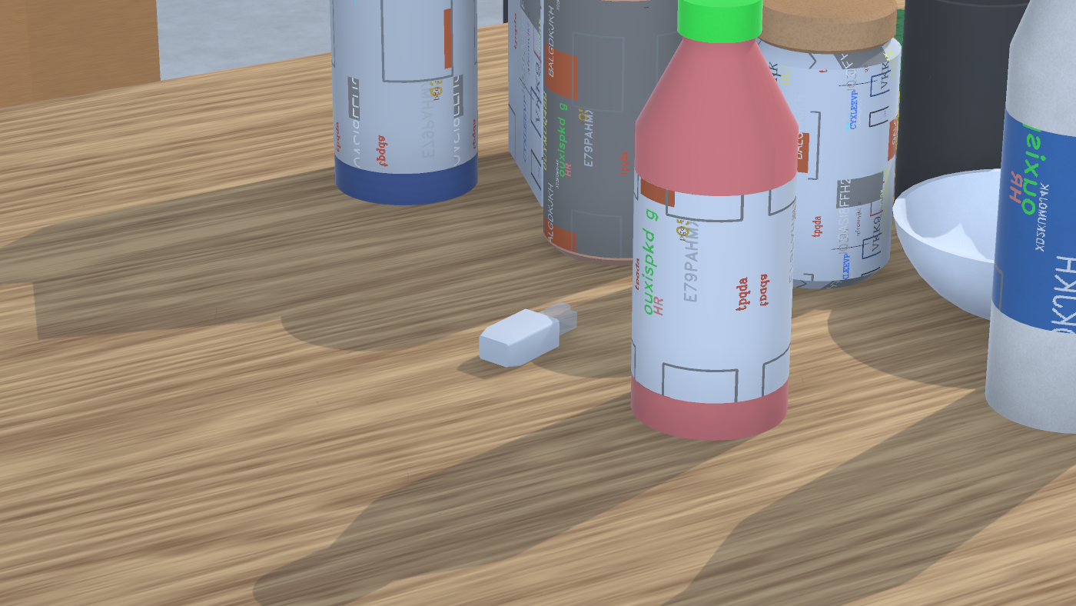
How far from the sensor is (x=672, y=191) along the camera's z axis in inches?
38.18

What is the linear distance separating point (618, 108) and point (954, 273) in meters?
0.16

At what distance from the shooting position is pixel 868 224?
112.3 cm

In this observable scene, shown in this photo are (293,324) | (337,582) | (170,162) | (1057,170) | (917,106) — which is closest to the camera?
(337,582)

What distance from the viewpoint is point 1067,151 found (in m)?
0.97

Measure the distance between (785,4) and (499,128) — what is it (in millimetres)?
248

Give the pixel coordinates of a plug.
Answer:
[526,334]

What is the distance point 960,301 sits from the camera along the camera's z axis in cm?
108.8

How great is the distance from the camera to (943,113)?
1163mm

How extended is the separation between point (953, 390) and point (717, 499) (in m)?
0.13

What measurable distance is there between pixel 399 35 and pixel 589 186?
117 millimetres

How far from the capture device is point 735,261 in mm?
975

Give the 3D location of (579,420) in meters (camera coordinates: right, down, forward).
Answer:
(0.015, 0.044, 1.018)

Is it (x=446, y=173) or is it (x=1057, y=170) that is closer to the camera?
(x=1057, y=170)

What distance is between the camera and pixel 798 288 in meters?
1.14

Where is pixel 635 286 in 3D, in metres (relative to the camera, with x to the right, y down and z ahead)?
(0.036, -0.006, 1.002)

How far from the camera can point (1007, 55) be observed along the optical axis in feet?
3.77

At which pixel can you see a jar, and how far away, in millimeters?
(838, 130), 1101 millimeters

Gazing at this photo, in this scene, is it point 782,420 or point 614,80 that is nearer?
point 782,420
